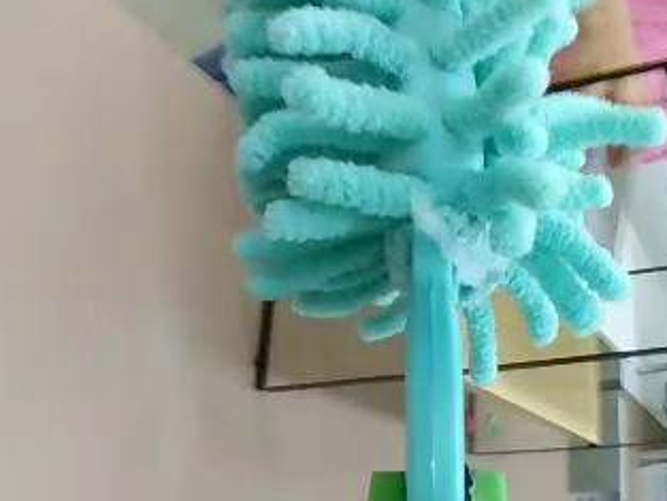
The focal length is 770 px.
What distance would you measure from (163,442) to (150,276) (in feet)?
0.377

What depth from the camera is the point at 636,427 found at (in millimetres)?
2362

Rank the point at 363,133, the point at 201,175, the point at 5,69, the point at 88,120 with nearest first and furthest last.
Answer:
the point at 363,133 < the point at 5,69 < the point at 88,120 < the point at 201,175

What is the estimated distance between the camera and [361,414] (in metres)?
0.726

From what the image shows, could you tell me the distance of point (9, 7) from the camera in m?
0.454

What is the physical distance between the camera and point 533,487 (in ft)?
3.627

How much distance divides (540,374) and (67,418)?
415 mm

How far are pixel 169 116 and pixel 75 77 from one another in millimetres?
91

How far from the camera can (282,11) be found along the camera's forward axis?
0.143 m

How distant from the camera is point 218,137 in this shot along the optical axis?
2.036ft

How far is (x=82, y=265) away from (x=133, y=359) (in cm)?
7.2

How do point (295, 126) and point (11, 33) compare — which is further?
point (11, 33)

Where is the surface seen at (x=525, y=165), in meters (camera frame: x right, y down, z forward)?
(0.033, -0.015, 0.130)

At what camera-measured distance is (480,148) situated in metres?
0.138

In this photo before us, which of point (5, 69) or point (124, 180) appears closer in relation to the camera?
point (5, 69)

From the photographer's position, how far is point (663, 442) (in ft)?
8.577

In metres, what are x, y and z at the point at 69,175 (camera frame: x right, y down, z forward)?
(-0.172, -0.051, 0.482)

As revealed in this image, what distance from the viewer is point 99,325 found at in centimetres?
48.2

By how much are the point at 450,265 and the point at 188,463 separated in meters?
0.432

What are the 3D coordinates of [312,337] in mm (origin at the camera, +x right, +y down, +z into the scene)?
(-20, 77, 680)

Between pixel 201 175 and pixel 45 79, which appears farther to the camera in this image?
pixel 201 175

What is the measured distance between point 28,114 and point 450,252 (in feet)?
1.311

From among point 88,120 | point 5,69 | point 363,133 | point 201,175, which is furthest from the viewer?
point 201,175
